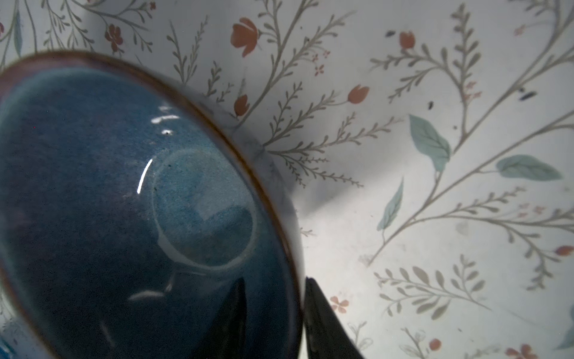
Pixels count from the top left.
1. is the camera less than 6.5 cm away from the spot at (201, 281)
No
